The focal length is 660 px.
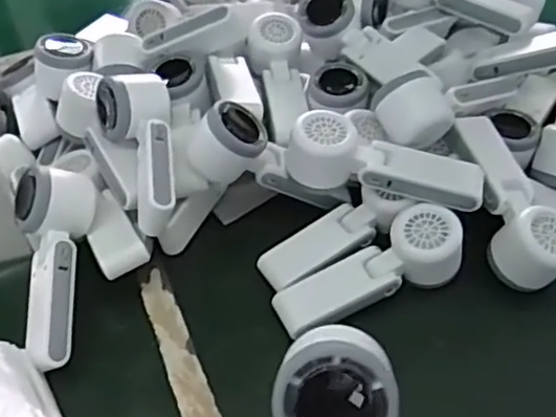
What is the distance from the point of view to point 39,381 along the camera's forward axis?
0.493m

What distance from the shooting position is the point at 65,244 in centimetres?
53.1

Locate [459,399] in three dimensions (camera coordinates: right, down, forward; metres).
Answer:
(0.154, 0.162, 0.564)

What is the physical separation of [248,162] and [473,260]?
0.215m

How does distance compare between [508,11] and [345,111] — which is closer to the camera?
[345,111]

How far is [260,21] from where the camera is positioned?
0.694 m

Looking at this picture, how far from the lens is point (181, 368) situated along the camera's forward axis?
1.725 ft

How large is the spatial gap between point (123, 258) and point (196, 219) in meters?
0.097

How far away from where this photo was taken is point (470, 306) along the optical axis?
1.887 ft

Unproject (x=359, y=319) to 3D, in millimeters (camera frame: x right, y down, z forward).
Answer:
(78, 105, 631)

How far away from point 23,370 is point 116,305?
0.099m

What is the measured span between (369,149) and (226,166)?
126 mm

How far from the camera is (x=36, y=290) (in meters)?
0.534

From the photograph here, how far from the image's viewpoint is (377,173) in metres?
0.558

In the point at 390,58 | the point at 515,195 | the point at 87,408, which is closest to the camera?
the point at 87,408

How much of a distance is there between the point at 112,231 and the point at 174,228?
6.0cm

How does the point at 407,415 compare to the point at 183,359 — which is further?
the point at 407,415

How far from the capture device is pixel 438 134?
0.587 metres

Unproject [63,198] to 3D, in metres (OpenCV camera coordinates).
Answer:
(-0.176, -0.008, 0.533)

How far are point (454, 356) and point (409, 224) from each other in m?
0.124

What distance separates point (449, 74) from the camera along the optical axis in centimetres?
69.3

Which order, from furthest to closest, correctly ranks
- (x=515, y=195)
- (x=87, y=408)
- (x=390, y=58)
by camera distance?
(x=390, y=58) > (x=515, y=195) > (x=87, y=408)

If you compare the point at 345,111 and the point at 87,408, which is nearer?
the point at 87,408
